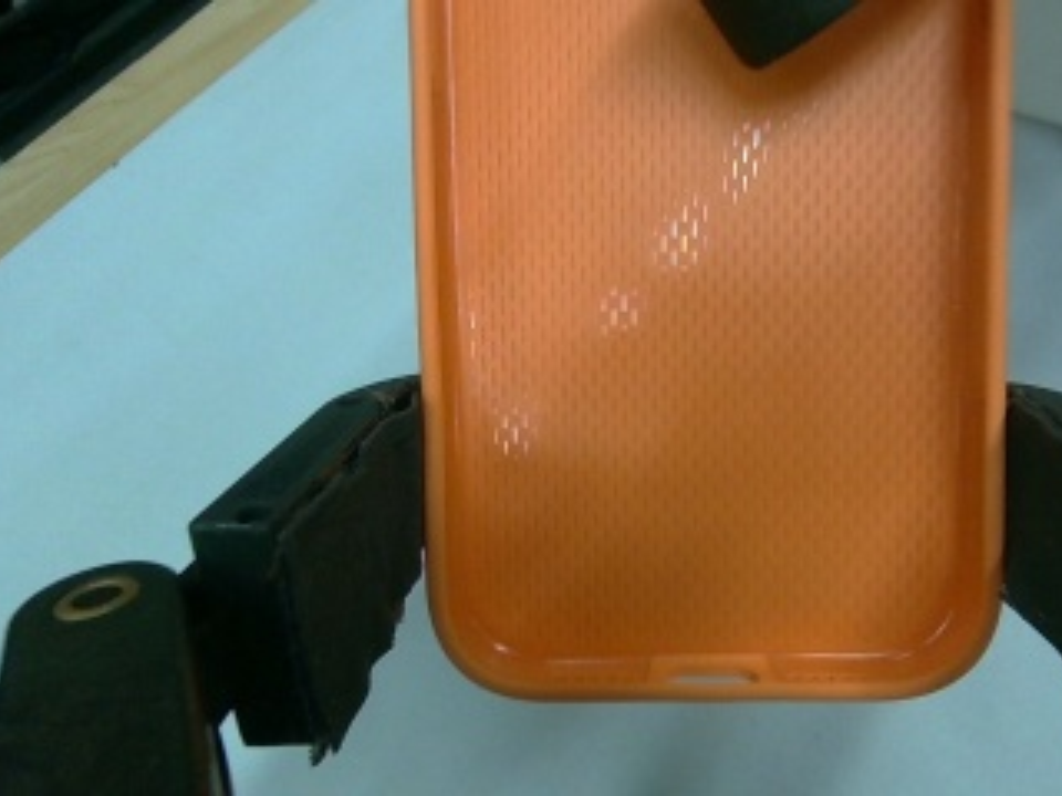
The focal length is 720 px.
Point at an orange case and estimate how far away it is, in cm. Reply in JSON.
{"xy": [711, 230], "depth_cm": 9.4}
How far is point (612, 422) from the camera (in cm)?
9.5
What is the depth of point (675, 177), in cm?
9.4
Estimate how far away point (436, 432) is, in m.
0.09
